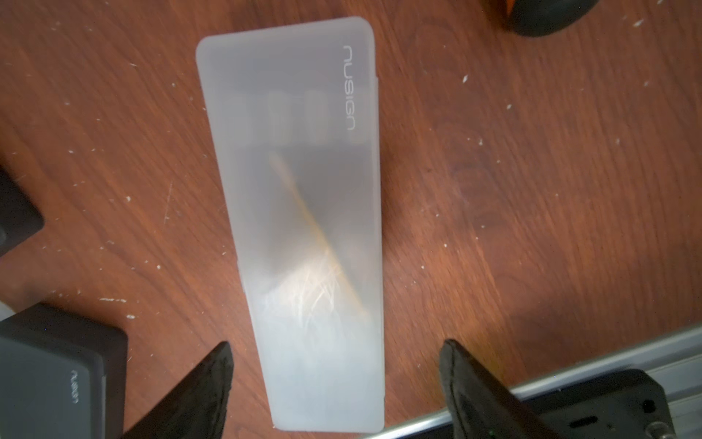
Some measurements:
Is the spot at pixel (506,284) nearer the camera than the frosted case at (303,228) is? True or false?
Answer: false
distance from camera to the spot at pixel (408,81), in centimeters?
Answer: around 11.5 cm
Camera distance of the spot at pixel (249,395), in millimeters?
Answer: around 180 mm
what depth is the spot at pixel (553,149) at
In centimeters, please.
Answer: around 12.2 cm
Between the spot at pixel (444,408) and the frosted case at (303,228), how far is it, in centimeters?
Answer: around 16.2 cm
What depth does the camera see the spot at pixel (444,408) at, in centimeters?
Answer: around 17.3 cm
